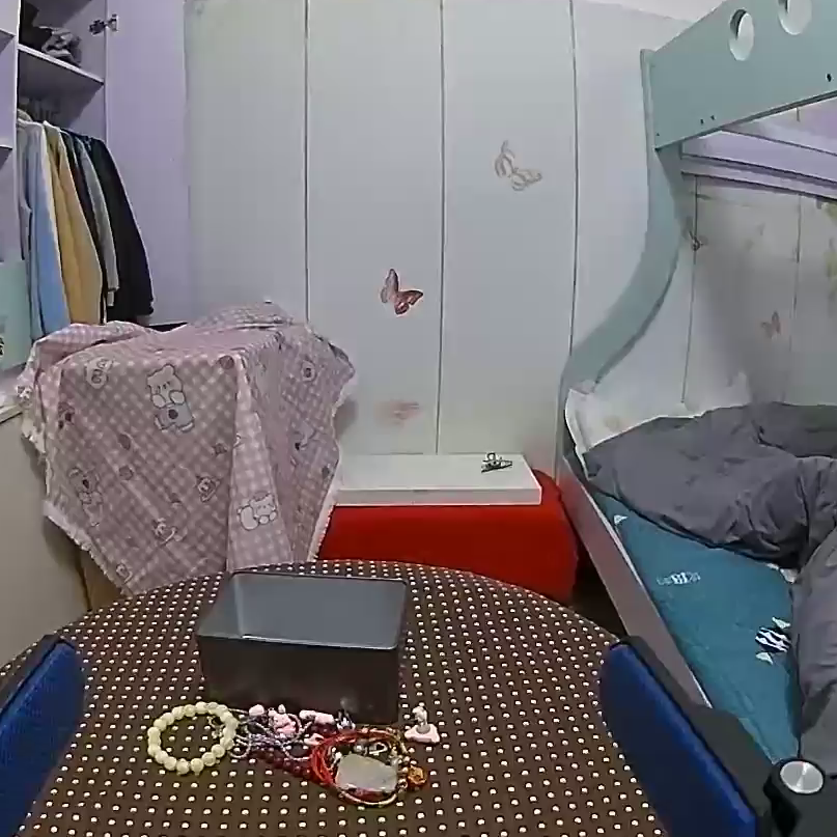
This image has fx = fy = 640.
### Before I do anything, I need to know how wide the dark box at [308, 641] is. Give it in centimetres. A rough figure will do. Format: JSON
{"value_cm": 14}

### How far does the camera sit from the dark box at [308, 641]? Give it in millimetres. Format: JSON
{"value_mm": 415}

